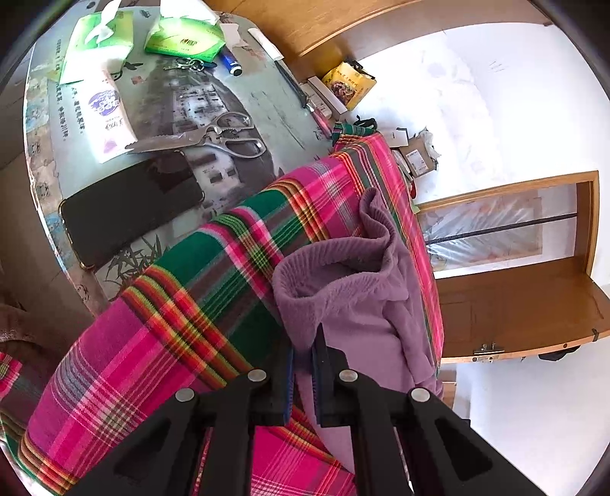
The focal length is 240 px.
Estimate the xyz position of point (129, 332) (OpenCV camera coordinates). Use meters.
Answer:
(-0.090, 0.034, 0.093)

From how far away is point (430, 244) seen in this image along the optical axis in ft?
5.697

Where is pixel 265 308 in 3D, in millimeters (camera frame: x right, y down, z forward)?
(-27, 29, 164)

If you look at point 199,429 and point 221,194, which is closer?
point 199,429

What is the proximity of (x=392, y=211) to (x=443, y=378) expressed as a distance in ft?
4.886

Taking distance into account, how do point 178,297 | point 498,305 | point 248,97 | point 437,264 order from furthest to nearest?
point 437,264 → point 498,305 → point 248,97 → point 178,297

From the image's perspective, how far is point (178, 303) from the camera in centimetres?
11.7

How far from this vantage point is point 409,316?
0.307 meters

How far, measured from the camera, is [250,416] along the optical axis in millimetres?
65

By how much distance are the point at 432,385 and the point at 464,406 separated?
120.3cm

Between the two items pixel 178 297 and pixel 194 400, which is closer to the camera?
pixel 194 400

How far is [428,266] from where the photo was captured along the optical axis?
0.612 meters

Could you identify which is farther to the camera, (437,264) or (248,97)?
(437,264)

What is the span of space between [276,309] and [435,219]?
180.2cm

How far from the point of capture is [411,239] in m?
0.491

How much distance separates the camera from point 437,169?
111.9 cm

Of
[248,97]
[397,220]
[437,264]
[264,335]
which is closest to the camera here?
[264,335]

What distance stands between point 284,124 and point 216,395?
0.467 metres

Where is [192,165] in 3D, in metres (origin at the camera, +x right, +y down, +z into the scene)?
(-0.140, -0.130, 0.252)

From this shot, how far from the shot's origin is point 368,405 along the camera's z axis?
6.4 cm

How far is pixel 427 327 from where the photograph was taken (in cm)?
54.1

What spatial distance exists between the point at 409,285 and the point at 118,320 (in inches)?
14.80

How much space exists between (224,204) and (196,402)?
0.865ft
